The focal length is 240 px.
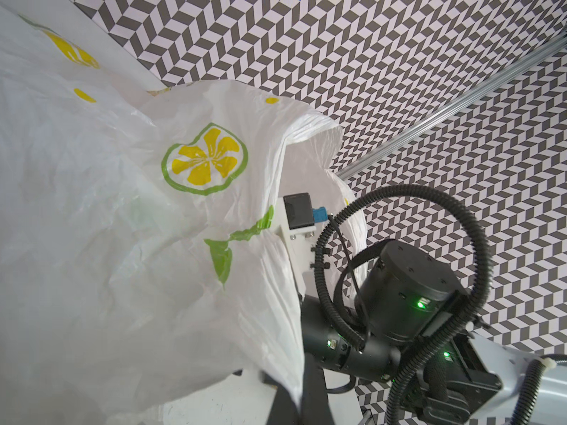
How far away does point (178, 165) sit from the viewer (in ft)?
0.594

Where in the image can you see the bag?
[74, 220]

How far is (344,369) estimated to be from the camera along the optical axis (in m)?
0.208

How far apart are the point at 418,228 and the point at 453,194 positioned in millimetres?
145

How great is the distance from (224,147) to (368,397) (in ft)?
2.637

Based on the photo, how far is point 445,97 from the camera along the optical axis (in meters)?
0.827

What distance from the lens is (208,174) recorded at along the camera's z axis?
18.2 centimetres

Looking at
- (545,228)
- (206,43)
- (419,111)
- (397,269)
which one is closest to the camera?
(397,269)

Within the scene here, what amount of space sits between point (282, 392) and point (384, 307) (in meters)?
0.152

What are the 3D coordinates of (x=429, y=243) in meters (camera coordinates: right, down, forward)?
(0.481, 0.096, 0.780)

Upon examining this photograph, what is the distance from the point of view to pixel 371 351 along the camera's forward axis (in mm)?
204

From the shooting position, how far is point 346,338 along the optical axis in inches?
7.82

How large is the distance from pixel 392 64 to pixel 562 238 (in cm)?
61.6

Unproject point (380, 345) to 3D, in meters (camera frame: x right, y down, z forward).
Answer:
(0.086, 0.110, 0.205)

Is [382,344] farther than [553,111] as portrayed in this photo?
No

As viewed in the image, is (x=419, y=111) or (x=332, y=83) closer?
(x=332, y=83)

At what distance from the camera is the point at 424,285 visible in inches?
7.03

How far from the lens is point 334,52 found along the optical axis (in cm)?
60.0
